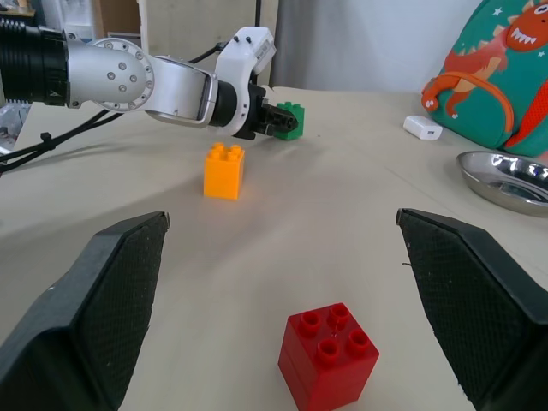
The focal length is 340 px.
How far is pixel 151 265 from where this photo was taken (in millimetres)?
86

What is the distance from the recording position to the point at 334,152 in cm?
43.8

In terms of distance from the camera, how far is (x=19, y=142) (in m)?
0.35

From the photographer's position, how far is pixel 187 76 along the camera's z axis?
30.2 centimetres

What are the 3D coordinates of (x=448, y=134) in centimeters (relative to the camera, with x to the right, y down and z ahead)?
(30.3, -11.4, 57.0)

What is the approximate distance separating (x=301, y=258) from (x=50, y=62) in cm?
22.8

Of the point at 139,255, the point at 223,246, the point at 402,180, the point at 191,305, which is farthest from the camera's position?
the point at 402,180

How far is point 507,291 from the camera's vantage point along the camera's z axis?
0.06 meters

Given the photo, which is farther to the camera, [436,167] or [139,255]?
[436,167]

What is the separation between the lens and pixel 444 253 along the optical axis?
0.256 feet

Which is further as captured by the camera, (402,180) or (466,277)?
(402,180)

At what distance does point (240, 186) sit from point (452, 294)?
259 millimetres

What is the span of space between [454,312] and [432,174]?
0.39 m

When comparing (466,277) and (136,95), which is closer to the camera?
(466,277)

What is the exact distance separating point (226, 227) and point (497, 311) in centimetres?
22.9

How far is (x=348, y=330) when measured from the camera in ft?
0.51

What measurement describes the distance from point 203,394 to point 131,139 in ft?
1.03

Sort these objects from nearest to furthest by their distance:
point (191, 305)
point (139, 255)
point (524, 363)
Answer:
1. point (524, 363)
2. point (139, 255)
3. point (191, 305)

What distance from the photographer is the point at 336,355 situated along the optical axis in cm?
14.0

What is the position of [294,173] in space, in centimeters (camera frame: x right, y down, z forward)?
(2.8, -3.2, 37.3)

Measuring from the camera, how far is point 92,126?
404 mm

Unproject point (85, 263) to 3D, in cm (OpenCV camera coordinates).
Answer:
(-3.6, 1.2, 6.6)

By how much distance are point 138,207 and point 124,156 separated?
10.2 centimetres
